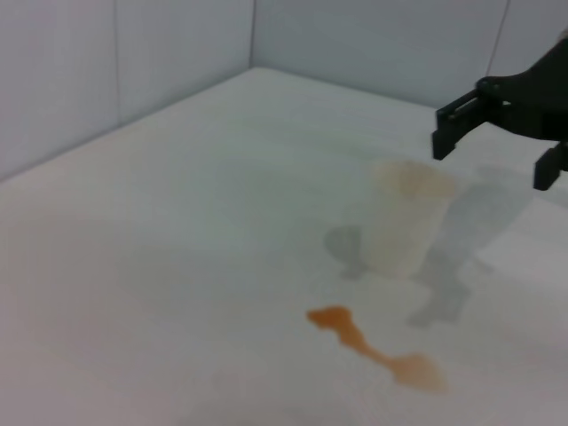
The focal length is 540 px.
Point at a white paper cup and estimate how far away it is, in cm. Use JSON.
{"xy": [406, 209], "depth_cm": 40.0}
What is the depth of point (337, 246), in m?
0.470
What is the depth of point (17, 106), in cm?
47.8
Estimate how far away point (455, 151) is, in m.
0.714
